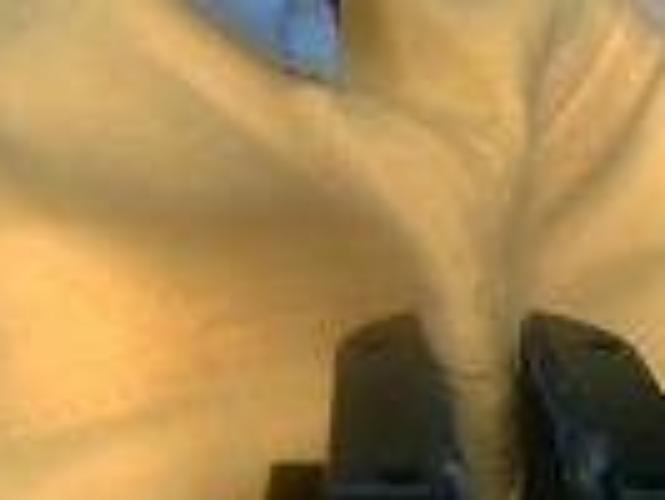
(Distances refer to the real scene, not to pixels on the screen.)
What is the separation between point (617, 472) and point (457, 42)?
62 mm

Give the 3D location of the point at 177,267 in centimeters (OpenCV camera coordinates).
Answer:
(-1.9, 0.2, 13.4)

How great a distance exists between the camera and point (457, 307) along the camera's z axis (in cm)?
10.3

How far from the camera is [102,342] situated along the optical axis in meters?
0.14

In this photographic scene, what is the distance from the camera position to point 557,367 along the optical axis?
0.314ft

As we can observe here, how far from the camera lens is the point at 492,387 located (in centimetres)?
10.5

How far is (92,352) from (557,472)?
0.07 m

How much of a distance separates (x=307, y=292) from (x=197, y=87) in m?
0.03

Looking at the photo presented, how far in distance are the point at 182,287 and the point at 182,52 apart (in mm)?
34

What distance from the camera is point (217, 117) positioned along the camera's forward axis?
0.11m

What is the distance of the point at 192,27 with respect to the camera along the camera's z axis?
0.364 feet

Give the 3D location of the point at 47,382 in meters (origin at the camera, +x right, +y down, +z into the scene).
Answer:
(-0.036, 0.017, 0.136)

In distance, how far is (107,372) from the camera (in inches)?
5.33

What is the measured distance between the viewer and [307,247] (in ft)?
0.41

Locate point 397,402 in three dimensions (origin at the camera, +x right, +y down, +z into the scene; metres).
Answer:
(0.005, 0.013, 0.090)

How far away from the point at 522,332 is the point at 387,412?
29 millimetres

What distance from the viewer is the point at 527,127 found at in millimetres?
122
